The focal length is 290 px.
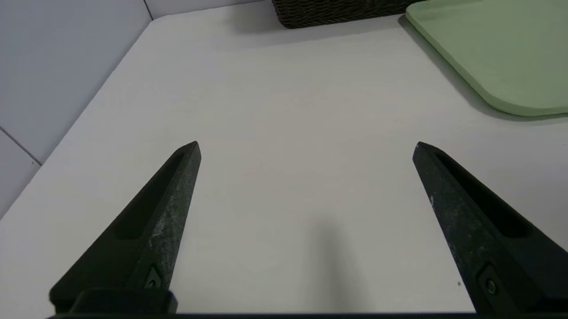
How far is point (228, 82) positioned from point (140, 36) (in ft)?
0.859

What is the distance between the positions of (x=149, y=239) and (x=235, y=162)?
183 millimetres

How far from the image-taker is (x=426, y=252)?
179mm

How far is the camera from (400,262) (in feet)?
0.582

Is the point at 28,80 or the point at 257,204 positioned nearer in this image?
the point at 257,204

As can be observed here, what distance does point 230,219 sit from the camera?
0.708 feet

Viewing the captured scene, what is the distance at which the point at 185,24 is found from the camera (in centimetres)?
50.6

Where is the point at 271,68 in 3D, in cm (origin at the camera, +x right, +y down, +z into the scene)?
(-1.1, -11.1, 35.7)

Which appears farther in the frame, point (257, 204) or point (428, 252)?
point (257, 204)

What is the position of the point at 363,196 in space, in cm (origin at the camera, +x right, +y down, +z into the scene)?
(6.1, 2.9, 21.3)

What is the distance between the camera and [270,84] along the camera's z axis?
1.089ft

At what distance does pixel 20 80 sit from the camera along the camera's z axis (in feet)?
0.914

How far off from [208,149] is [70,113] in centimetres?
19.7

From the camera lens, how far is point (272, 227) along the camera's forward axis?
207 millimetres

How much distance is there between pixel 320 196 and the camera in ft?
0.715

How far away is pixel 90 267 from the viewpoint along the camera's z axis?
0.066 m

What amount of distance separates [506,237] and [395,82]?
26.0 cm

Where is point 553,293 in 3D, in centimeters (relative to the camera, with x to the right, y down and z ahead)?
(5.8, 2.9, 6.1)

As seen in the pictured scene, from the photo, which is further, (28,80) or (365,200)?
(28,80)

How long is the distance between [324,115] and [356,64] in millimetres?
100

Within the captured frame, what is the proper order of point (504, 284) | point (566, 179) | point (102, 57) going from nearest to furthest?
point (504, 284)
point (566, 179)
point (102, 57)

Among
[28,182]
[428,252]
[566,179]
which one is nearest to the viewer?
[428,252]

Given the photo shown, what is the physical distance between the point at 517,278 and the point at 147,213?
0.095m
